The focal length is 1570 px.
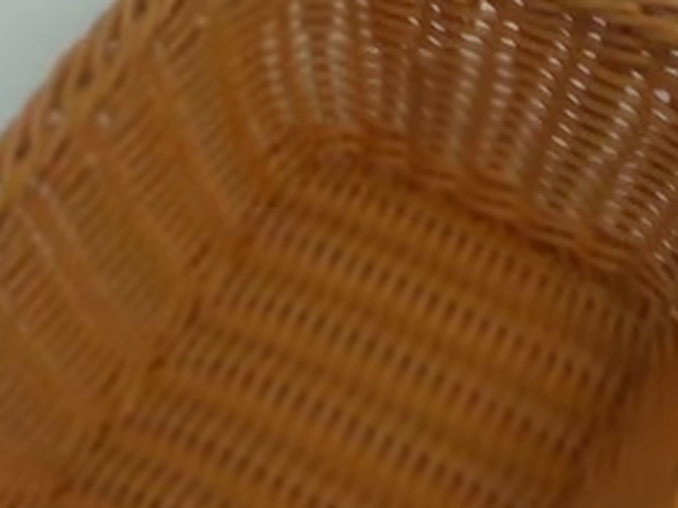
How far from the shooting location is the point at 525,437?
44.5cm

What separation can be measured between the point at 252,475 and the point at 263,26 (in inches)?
5.14

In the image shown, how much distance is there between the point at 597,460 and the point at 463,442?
0.128 ft

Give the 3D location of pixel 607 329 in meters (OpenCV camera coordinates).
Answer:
(0.079, 0.022, 0.462)

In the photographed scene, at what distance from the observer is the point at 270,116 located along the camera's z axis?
484 mm

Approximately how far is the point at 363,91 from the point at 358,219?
0.039m

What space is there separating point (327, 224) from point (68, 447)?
104mm

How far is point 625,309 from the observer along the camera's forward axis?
46.6 cm

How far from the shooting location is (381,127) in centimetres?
48.9

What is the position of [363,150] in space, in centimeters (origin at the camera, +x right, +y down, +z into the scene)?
(0.8, -3.3, 49.4)

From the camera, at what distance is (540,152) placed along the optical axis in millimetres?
461

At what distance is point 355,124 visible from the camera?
0.492 m

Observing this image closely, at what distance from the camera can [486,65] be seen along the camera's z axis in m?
0.453

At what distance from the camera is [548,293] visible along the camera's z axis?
0.469 m

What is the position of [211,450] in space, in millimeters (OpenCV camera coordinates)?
(-36, 56, 447)

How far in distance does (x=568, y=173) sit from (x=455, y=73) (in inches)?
1.73

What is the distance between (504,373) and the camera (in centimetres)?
45.6

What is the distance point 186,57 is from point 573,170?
116 mm
